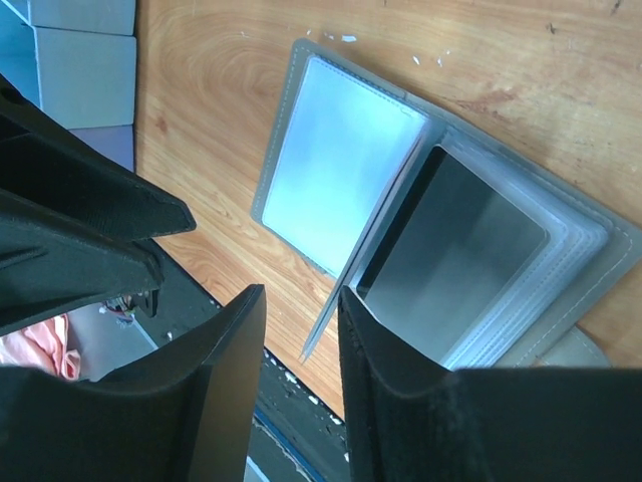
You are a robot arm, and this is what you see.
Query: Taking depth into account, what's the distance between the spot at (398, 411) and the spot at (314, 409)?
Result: ~266 mm
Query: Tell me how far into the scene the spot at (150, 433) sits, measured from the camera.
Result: ~51 mm
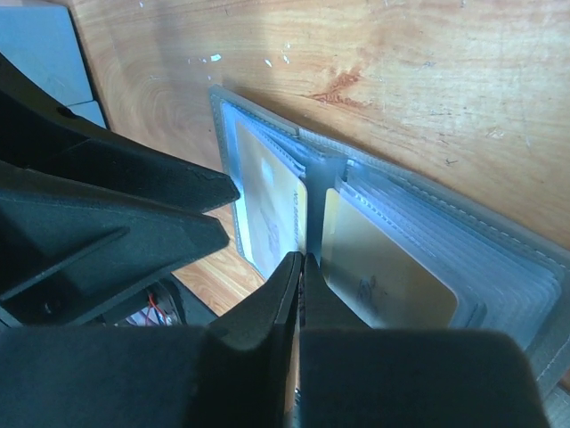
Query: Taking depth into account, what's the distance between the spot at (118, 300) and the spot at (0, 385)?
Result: ~132 mm
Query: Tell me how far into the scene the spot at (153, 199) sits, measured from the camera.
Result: ~180 mm
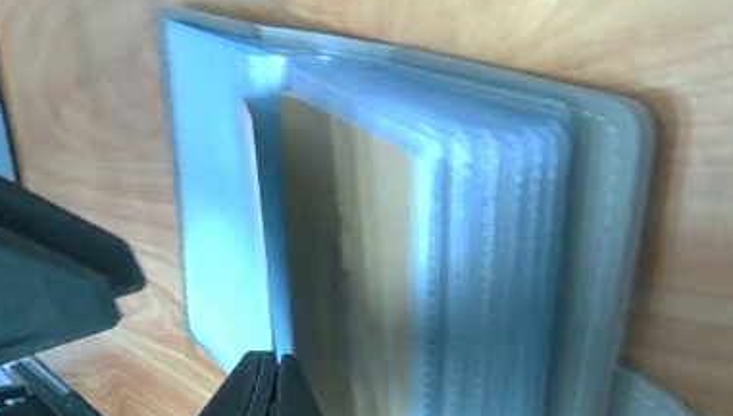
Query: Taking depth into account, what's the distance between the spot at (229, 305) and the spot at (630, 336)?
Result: ~124 mm
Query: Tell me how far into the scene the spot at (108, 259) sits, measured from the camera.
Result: ~190 mm
